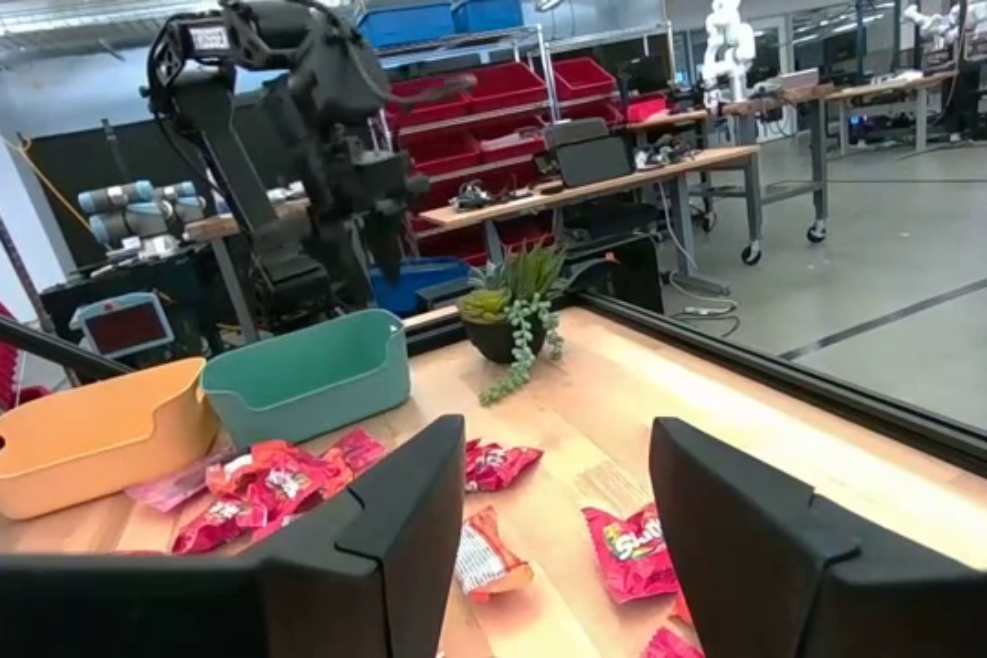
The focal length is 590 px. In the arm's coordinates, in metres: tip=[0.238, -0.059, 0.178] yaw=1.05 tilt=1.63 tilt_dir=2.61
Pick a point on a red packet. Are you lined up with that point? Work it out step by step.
Red packet: at (626, 540)
Where the gripper would land if lowered straight down: below the picture
Offset right in the picture ≈ 0.019 m
Offset up in the picture ≈ 0.187 m
Picture right, in the arm's axes = (cos(yaw), sin(yaw)) = (cos(1.05), sin(1.05)) = (0.498, 0.867)
Picture up, in the arm's axes = (-sin(yaw), cos(yaw)) = (-0.867, 0.498)
Move = offset right * picture right + offset up * picture up = 0.019 * (0.498, 0.867) + 0.187 * (-0.867, 0.498) = (-0.153, 0.110) m
New position = tip + move = (0.238, -0.059) + (-0.153, 0.110) = (0.085, 0.051) m
Length of the move = sqrt((-0.153)^2 + 0.110^2) = 0.188 m
Lined up (within 0.02 m)? 0.188 >= 0.02, so no
